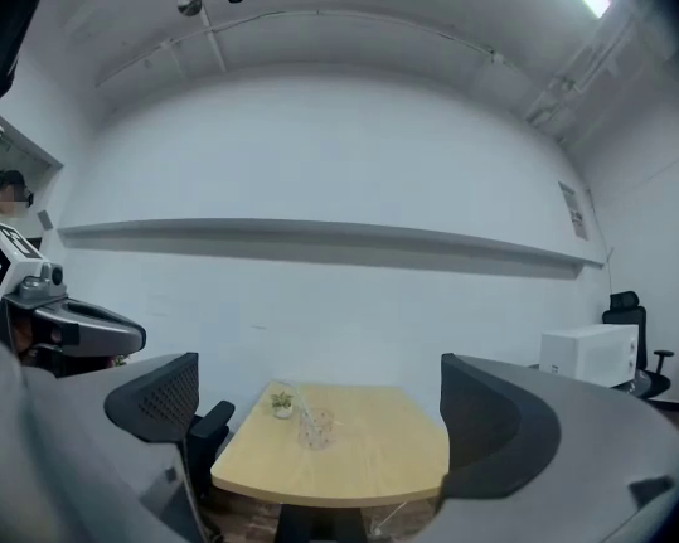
(1) Report the depth value at the spot at (279, 287). Roughly is fine.
Solution: Its depth is about 35 inches.
(2) Report the depth value at the cup near (315, 430). Roughly is fine.
Solution: Its depth is about 17 inches.
(3) Report the depth value at the spot at (185, 227). Roughly is fine.
Solution: Its depth is about 33 inches.
(4) Report the depth value at the plant near (285, 403). Roughly is fine.
Solution: Its depth is about 20 inches.
